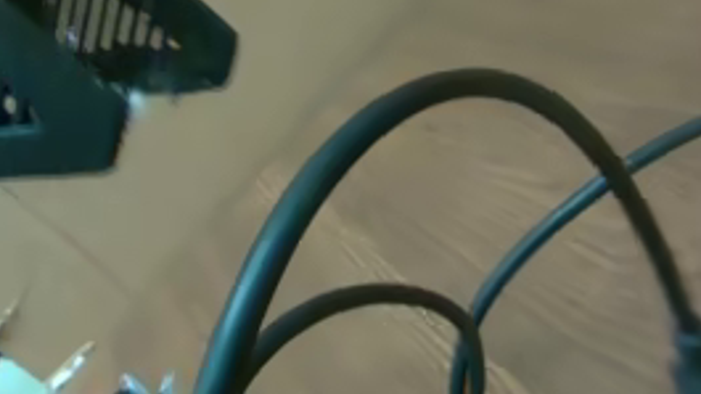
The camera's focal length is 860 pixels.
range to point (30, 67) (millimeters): 139
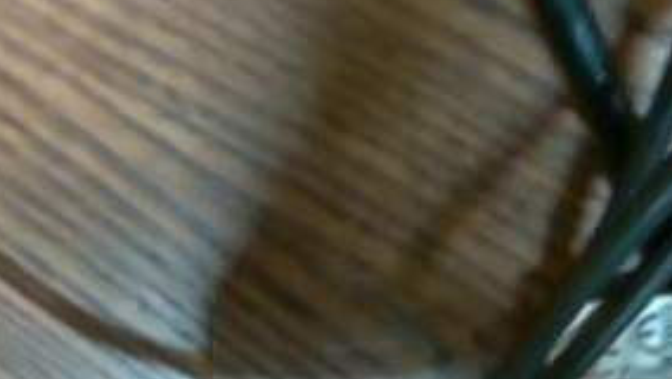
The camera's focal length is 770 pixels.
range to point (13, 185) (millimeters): 108
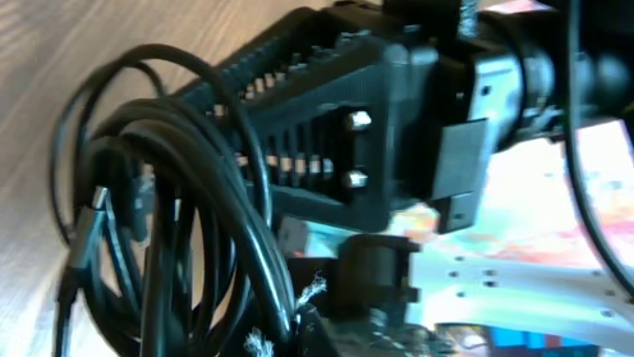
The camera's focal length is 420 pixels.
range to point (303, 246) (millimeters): 512
